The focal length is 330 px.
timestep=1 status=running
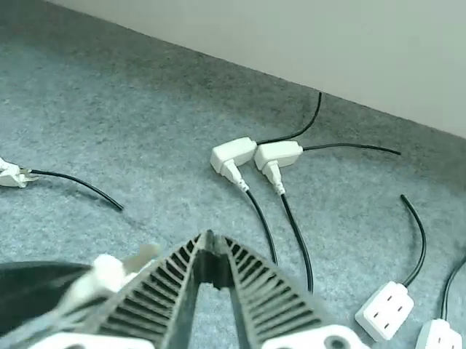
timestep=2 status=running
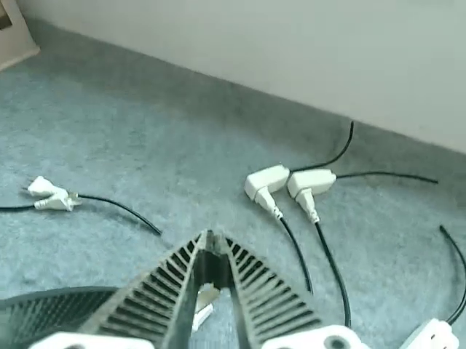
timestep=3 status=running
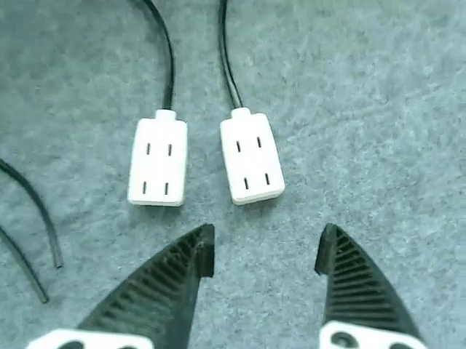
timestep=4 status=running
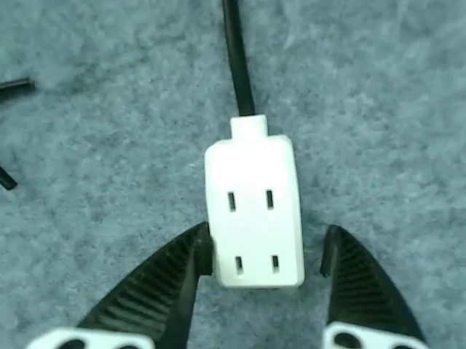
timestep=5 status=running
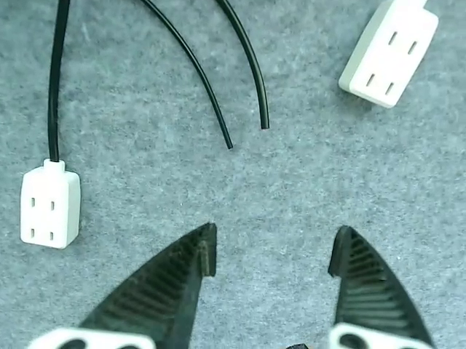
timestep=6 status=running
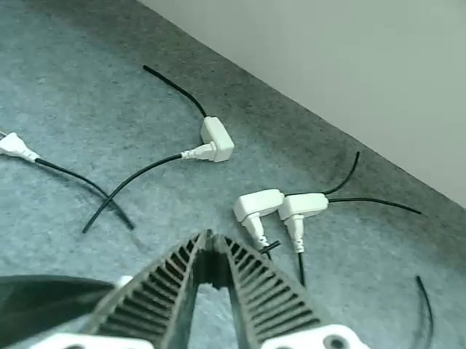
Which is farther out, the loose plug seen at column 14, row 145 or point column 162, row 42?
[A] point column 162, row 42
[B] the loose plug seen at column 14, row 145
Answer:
[A] point column 162, row 42
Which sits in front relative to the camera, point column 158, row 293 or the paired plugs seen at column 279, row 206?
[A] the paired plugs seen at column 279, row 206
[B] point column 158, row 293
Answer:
[B] point column 158, row 293
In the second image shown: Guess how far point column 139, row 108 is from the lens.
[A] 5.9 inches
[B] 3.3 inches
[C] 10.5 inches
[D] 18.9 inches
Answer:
[D] 18.9 inches
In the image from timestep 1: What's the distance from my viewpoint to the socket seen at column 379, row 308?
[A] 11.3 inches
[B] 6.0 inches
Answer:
[A] 11.3 inches
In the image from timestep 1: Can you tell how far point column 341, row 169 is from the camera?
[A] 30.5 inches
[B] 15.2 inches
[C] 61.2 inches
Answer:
[B] 15.2 inches
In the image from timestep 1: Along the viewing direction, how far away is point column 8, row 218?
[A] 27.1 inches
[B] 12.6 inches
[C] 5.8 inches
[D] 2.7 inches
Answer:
[B] 12.6 inches
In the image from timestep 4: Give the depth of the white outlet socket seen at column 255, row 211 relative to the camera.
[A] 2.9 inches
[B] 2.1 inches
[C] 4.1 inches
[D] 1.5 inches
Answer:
[C] 4.1 inches
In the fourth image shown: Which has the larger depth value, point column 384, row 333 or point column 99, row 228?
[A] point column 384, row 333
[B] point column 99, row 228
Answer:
[B] point column 99, row 228
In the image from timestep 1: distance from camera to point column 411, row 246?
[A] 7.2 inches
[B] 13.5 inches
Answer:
[B] 13.5 inches
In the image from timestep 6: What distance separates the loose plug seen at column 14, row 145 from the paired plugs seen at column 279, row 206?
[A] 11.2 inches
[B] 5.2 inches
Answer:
[A] 11.2 inches
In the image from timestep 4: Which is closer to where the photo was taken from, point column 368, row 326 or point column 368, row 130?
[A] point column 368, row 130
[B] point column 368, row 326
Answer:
[B] point column 368, row 326
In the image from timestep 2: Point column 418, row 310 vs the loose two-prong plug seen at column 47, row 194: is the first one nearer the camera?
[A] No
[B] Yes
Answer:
[B] Yes
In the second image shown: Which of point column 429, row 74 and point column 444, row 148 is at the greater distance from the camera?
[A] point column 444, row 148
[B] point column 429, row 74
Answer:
[A] point column 444, row 148
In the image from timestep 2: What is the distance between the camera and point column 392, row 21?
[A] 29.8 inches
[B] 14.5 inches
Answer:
[B] 14.5 inches
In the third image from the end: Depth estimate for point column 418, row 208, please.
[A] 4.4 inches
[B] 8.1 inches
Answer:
[A] 4.4 inches
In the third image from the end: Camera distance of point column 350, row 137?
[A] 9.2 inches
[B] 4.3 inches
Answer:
[B] 4.3 inches
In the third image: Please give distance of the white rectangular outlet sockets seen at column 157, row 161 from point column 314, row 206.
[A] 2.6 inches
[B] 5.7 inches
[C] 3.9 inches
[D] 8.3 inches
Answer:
[C] 3.9 inches
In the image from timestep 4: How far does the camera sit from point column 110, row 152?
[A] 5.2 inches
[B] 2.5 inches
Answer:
[A] 5.2 inches
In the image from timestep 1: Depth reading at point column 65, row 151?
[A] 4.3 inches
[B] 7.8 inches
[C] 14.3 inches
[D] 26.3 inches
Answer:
[C] 14.3 inches
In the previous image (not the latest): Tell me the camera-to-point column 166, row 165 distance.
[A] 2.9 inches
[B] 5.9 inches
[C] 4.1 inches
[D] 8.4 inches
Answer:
[D] 8.4 inches
